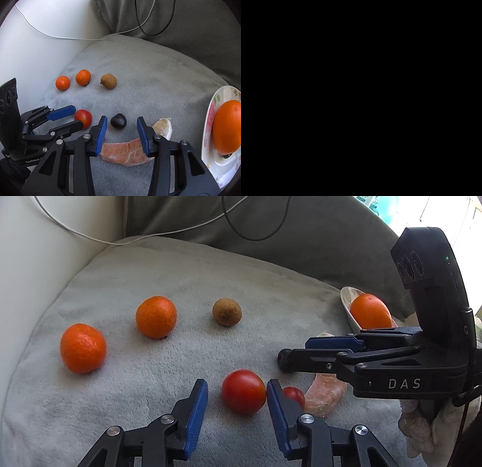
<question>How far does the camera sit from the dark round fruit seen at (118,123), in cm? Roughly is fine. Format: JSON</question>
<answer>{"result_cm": 13}</answer>
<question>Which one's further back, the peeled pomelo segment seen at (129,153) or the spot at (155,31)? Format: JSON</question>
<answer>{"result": "spot at (155,31)"}</answer>
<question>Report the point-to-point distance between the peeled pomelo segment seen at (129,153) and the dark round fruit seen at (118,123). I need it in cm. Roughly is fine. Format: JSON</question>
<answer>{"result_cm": 5}</answer>
